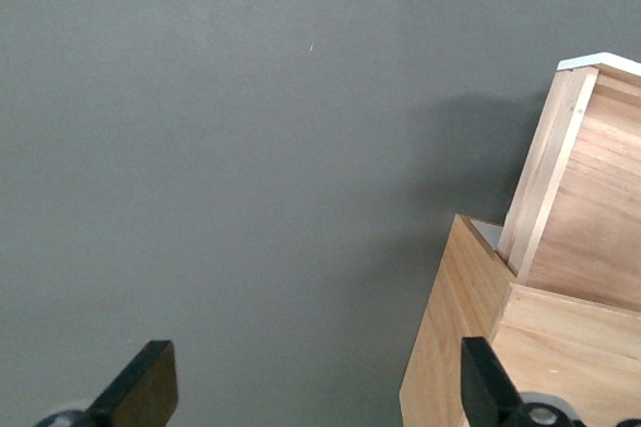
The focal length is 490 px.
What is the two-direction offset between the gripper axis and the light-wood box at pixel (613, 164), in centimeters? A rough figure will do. 26 centimeters to the right, 6 centimeters up.
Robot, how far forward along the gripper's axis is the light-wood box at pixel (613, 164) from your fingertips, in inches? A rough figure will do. Roughly 12 inches.
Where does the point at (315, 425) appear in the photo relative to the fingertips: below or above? Below.
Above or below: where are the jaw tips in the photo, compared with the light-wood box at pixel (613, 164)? Below.
